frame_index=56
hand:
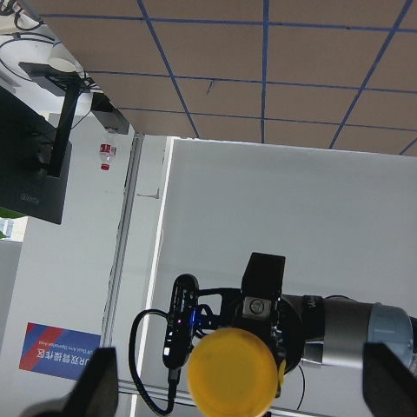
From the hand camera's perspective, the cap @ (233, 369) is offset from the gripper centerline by six centimetres down.
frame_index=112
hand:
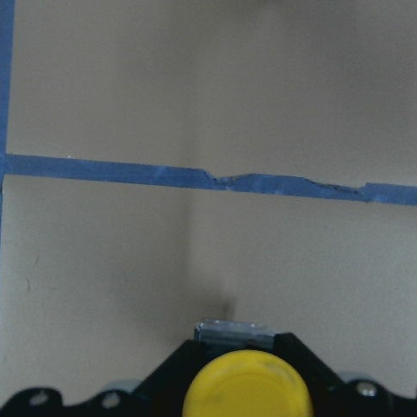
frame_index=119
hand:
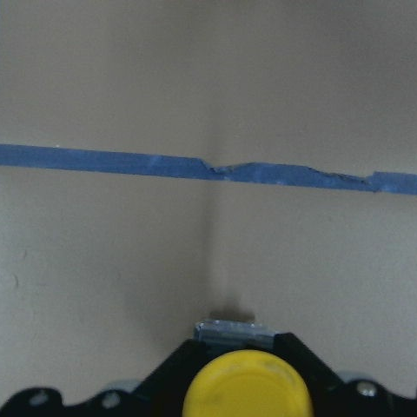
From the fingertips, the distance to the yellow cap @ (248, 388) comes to four centimetres.
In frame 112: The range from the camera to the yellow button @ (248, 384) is twelve centimetres.
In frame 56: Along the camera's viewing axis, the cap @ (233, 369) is twenty-seven centimetres out.
